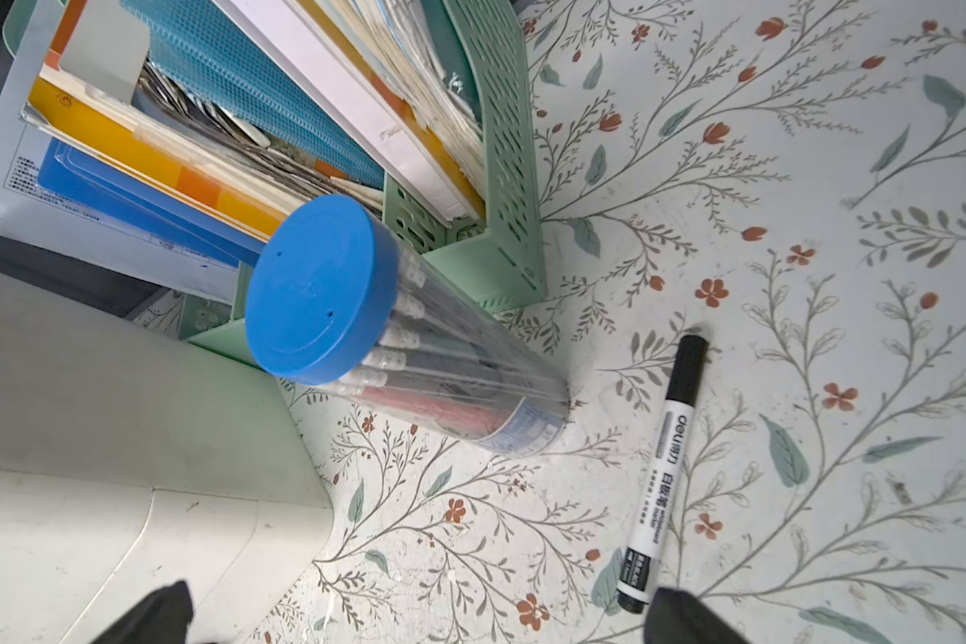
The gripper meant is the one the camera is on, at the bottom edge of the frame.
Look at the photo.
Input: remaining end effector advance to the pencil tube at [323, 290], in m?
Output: The pencil tube at [323, 290]: 0.097 meters.
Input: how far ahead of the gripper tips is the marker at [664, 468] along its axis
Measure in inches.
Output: 5.7 inches from the fingertips.
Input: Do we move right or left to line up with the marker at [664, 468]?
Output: Hmm, right.
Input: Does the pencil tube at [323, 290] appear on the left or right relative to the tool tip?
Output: The answer is left.
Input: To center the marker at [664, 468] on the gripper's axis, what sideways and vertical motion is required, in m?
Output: To center the marker at [664, 468] on the tool axis, the gripper moves 0.128 meters to the right and 0.088 meters down.
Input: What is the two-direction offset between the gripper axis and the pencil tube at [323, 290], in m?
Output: It's 0.037 meters to the left and 0.026 meters up.
